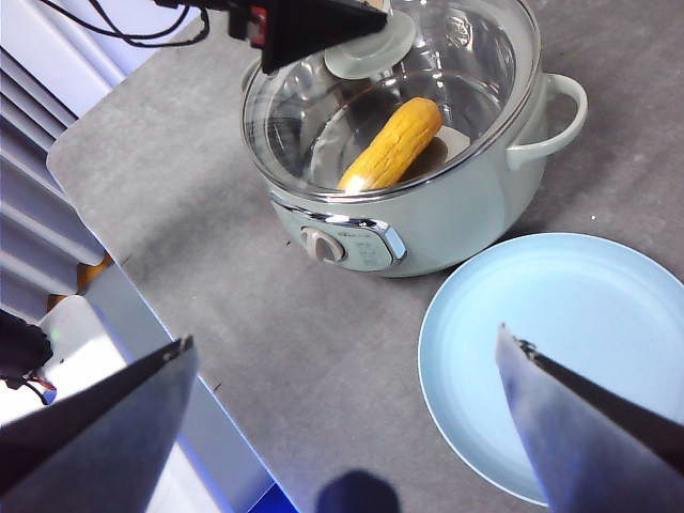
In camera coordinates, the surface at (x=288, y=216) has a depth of 0.39 m.
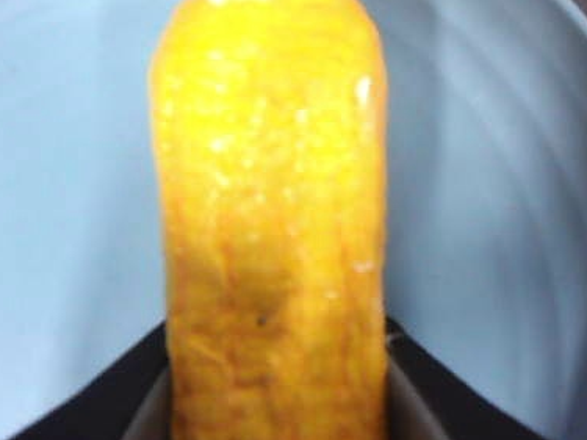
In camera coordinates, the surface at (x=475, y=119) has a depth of 0.14 m.
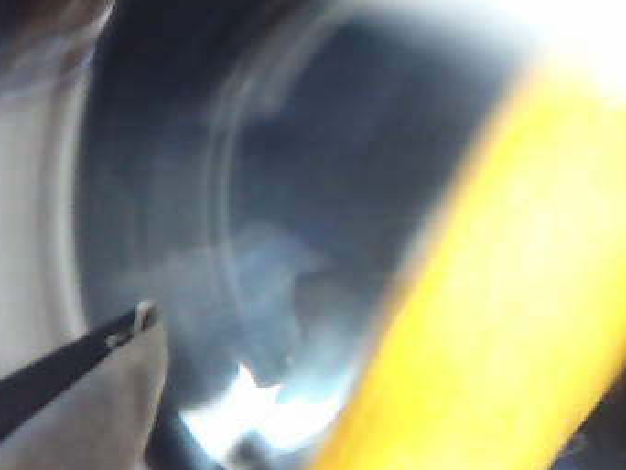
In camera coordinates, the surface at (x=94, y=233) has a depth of 0.18 m.
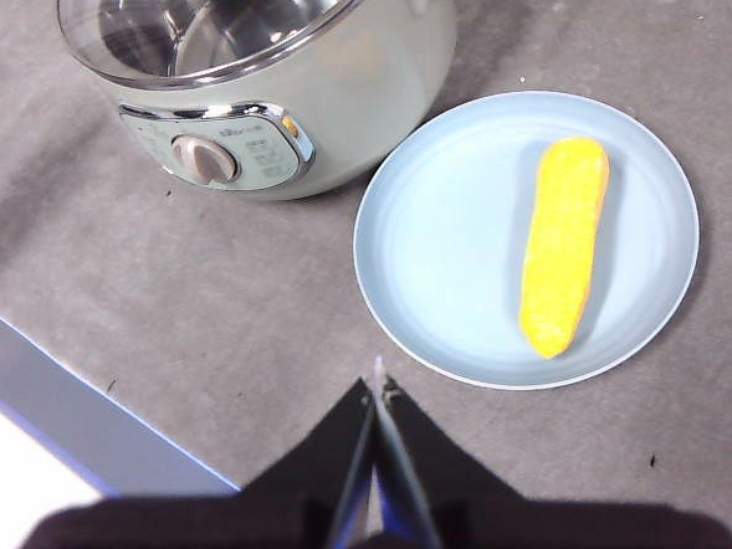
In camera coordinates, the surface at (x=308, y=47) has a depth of 0.30 m.
